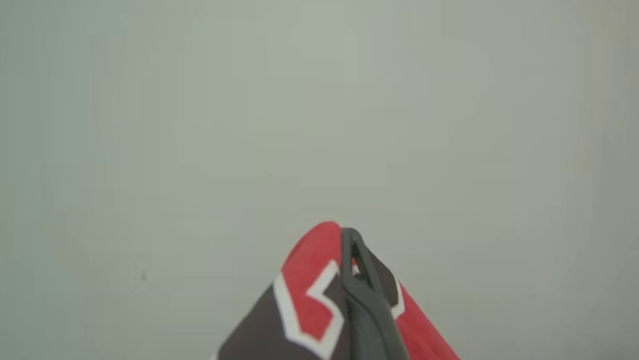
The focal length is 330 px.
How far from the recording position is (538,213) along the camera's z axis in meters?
0.617

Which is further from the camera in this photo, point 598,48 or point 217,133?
point 598,48

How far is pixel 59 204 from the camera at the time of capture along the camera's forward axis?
448mm

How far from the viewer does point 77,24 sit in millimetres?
457

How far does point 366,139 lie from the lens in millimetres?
533

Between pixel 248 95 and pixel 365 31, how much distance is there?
20.7cm

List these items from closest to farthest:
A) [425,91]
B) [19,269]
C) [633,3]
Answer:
[19,269] → [425,91] → [633,3]

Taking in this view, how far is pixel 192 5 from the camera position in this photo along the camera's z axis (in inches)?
19.16

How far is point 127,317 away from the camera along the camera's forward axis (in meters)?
0.459

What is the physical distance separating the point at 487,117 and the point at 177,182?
0.518 metres

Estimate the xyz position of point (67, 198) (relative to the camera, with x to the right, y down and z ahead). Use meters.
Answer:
(-0.333, 0.024, 0.450)

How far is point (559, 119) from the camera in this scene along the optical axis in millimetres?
602

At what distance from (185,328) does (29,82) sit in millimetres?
383

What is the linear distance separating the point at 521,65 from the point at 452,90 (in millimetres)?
147

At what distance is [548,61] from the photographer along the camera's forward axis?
59.3cm

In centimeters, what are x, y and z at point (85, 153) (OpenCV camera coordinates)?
(-30.8, -3.4, 45.6)

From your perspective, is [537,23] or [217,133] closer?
[217,133]

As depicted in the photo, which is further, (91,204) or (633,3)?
(633,3)

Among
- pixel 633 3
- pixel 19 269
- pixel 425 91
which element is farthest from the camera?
pixel 633 3

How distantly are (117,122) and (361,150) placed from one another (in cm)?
34.2

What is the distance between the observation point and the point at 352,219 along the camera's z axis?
524 millimetres

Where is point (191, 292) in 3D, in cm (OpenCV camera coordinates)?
(-18.5, 16.2, 47.7)

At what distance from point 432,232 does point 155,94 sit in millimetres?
475
